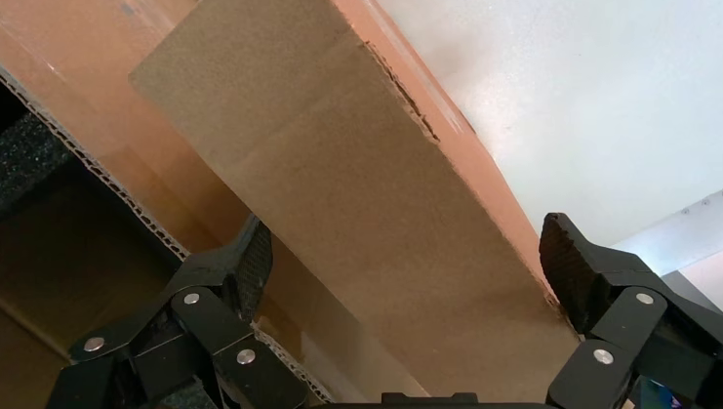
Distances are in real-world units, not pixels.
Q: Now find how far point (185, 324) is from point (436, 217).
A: My estimate is 6.9 centimetres.
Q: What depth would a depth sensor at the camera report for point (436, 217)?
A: Roughly 11.9 centimetres.
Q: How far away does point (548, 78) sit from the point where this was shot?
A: 33.6 centimetres.
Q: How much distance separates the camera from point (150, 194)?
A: About 15.9 centimetres.
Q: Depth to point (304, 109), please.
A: It's about 10.8 centimetres away.
